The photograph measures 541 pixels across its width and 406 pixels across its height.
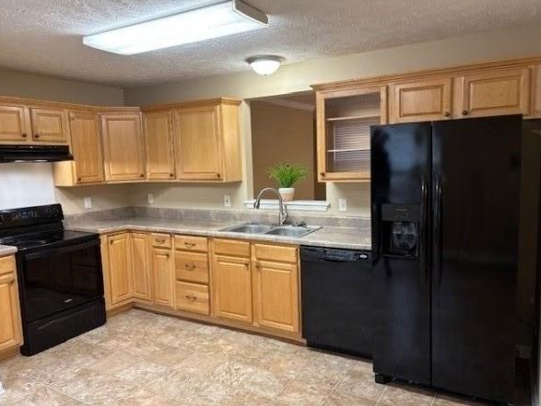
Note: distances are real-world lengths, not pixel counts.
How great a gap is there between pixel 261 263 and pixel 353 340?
94cm

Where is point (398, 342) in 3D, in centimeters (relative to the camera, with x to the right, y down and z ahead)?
(84, 91, 269)

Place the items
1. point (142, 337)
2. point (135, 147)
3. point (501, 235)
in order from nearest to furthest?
point (501, 235) → point (142, 337) → point (135, 147)

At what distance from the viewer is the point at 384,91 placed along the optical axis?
121 inches

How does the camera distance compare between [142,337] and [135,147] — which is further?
[135,147]

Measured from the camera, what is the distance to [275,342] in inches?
137

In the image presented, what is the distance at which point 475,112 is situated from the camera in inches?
110

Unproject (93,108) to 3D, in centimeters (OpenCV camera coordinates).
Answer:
(-178, -96, 414)

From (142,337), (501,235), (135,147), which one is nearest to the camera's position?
(501,235)

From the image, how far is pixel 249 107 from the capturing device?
165 inches

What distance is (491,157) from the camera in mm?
2318

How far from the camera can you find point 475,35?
10.0ft

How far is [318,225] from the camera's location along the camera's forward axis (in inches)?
151

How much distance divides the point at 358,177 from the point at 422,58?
1063 mm

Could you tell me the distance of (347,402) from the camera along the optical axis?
2.60 m

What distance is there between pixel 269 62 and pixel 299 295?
77.1 inches

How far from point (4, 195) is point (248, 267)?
2.34 metres

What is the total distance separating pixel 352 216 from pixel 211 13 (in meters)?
2.07

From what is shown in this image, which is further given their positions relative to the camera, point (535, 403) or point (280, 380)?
point (280, 380)

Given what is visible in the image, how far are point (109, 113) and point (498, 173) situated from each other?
11.9ft

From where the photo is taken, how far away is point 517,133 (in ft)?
7.39

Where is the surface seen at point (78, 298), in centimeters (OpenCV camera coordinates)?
(-174, 87, 372)

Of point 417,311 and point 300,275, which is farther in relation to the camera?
point 300,275
